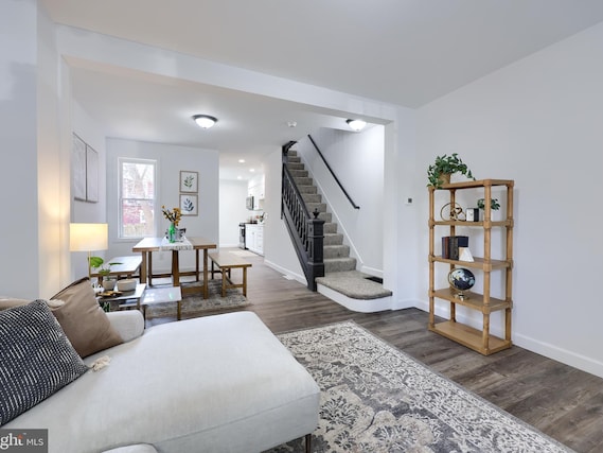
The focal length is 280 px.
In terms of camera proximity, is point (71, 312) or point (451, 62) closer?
point (71, 312)

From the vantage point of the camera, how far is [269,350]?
148 centimetres

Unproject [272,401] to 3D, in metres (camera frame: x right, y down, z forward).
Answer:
(-0.12, 0.74, 1.19)

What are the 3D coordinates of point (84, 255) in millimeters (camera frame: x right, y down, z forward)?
(-3158, 418, 4212)

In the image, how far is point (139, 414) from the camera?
1.05 metres

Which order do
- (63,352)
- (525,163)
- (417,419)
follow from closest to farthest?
(63,352) < (417,419) < (525,163)

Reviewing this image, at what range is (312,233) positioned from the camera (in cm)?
438

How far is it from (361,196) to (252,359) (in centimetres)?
377

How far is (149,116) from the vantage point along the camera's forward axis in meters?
4.08

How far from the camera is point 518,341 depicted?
97.0 inches

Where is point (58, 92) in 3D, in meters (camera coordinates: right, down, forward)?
(-1.80, -1.00, 2.16)

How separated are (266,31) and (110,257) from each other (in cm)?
516

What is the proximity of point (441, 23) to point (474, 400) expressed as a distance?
261cm

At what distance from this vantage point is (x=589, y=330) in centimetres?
202

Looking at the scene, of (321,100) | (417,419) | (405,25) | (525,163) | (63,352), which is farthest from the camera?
(321,100)

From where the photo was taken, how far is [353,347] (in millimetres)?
2484

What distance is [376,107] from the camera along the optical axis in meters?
3.29

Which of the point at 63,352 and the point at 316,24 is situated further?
the point at 316,24

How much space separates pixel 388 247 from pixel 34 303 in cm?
322

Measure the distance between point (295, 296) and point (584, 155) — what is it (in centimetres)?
345

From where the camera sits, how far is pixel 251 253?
30.0 feet

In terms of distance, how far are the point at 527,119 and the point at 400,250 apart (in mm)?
1834

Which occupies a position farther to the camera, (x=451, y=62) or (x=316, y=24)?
(x=451, y=62)
